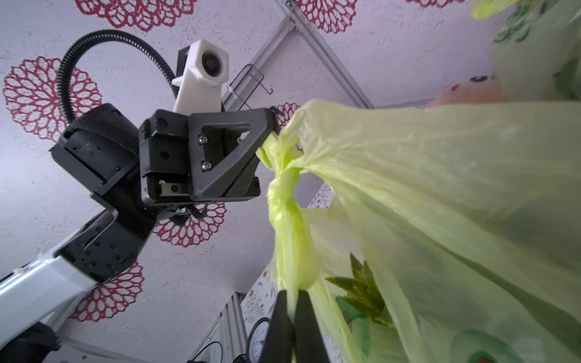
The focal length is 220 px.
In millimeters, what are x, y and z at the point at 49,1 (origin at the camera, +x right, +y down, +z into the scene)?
(-509, -355, 471)

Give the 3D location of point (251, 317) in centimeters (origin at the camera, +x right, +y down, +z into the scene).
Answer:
(-10.5, 34.1, 60.8)

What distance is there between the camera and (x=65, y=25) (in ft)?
1.598

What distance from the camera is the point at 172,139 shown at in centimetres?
18.4

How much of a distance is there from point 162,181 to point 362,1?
1.817ft

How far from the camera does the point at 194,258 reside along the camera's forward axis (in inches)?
26.81

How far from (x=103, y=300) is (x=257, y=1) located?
86.9 centimetres

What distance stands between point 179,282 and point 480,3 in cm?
83.6

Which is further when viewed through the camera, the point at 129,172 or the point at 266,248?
the point at 266,248

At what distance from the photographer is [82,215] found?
559 millimetres

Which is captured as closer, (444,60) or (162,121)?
(162,121)

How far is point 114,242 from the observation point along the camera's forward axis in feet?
0.779

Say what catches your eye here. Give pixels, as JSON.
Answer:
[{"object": "twisted handle strip", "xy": [290, 246]}]

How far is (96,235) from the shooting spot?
0.779 ft

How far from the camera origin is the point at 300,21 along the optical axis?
2.098ft

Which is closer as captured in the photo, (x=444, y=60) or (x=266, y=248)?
(x=444, y=60)

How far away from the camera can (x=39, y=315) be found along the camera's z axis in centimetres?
26.5

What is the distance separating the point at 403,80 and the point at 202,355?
941 millimetres
